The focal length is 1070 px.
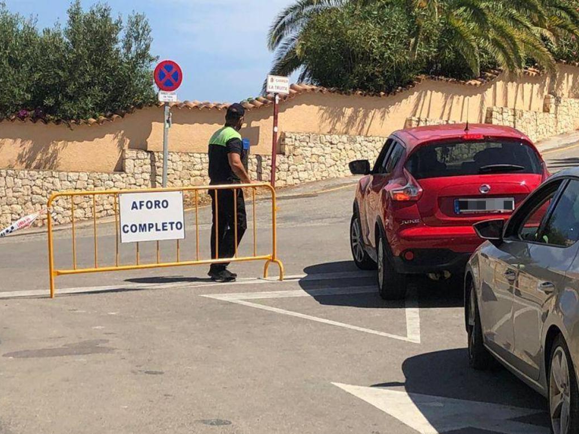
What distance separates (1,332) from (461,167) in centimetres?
456

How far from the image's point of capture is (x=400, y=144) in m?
11.3

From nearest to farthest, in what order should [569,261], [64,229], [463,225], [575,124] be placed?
1. [569,261]
2. [463,225]
3. [64,229]
4. [575,124]

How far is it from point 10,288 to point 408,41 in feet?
61.0

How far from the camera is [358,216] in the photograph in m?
12.8

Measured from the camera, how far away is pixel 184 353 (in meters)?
8.34

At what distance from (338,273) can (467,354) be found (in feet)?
15.9

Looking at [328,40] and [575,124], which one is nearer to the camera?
[328,40]

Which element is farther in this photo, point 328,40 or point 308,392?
point 328,40

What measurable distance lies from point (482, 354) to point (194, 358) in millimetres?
2179

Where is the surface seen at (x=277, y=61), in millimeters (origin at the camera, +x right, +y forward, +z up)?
(-374, 33922, 4929)

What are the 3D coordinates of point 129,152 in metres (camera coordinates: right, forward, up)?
(-3.67, 24.65, 1.48)

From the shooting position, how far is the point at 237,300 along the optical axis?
11.1 meters

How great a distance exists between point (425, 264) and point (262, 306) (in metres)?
1.68

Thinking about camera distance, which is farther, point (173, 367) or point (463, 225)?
point (463, 225)

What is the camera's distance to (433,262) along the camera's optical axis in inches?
403

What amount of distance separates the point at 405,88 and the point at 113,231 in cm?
1159

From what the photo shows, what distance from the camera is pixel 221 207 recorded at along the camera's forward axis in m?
12.3

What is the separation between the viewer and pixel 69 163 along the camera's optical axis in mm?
24412

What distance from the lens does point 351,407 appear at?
663cm

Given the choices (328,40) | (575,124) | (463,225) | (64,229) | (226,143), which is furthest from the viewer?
(575,124)

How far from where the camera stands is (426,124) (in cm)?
2978

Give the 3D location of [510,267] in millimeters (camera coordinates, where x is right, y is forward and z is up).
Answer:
(1356, 6554, -310)
